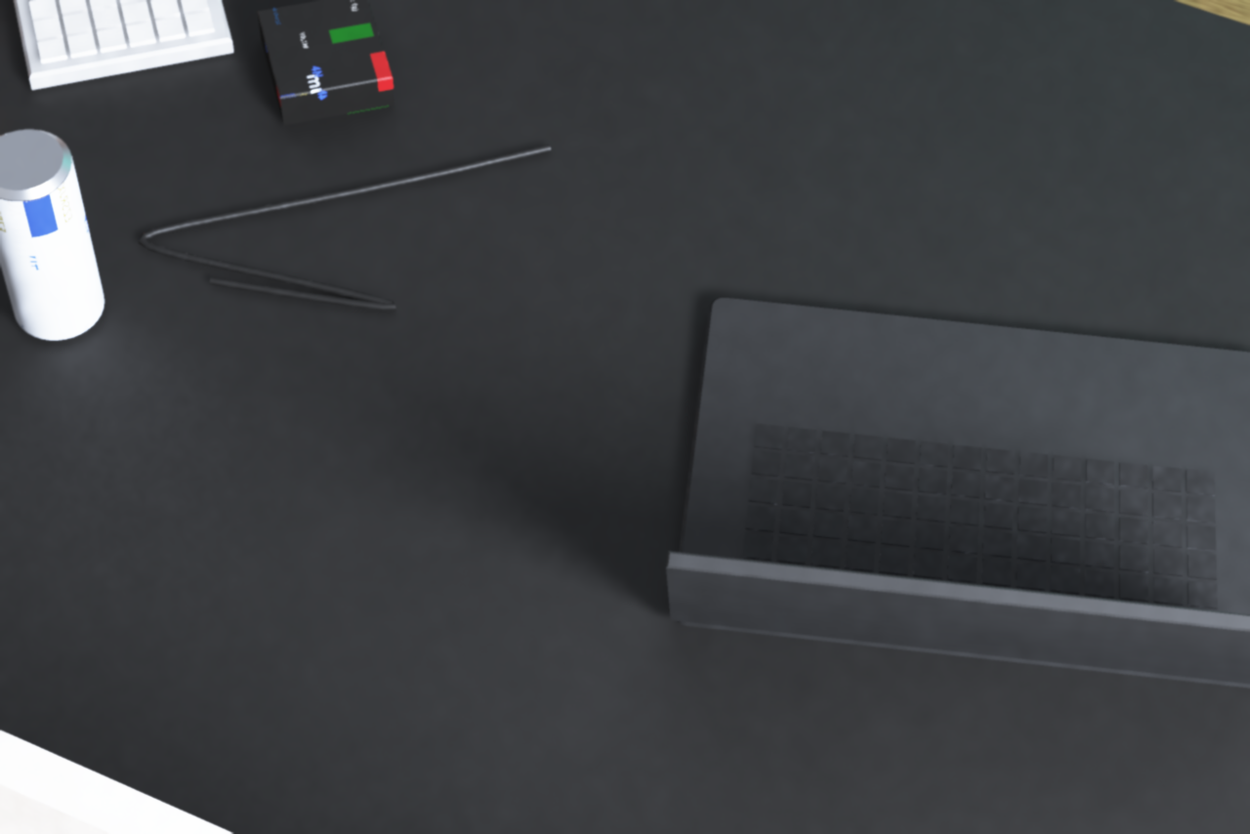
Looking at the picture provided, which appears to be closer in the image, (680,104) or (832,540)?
(832,540)

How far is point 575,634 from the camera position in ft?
4.605

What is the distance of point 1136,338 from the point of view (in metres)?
1.534

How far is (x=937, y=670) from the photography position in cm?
139.5

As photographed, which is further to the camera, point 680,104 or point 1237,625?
point 680,104

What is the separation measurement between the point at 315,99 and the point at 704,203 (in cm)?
25.4

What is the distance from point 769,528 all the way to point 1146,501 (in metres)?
0.216

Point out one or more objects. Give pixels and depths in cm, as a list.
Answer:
- laptop (970, 491): 145.0 cm

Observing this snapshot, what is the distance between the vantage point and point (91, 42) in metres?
1.635

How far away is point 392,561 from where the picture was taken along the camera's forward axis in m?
1.429

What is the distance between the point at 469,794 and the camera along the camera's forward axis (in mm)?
1345

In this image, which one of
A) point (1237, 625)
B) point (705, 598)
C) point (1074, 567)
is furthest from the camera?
point (1074, 567)

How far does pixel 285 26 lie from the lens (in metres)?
1.634

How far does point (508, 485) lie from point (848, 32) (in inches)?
16.62

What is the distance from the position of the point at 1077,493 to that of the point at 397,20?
1.820ft

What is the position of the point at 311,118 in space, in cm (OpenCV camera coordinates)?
(-19.9, -18.9, 162.0)

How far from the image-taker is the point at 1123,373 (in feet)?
4.931

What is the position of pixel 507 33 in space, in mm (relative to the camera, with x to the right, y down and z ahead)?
(-77, -251, 1671)
